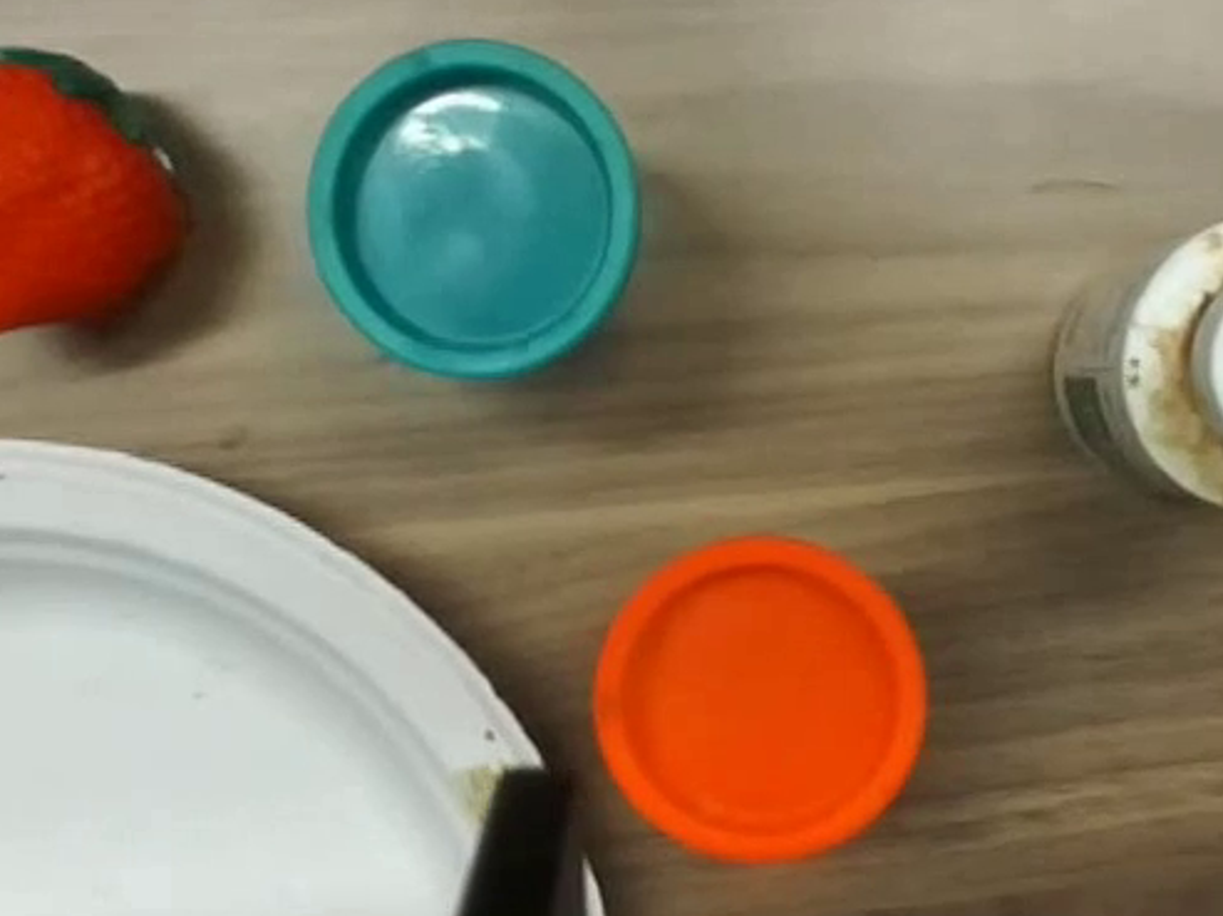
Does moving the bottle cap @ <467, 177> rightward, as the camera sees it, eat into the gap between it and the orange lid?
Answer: yes
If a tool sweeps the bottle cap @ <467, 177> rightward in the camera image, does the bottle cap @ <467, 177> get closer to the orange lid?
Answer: yes
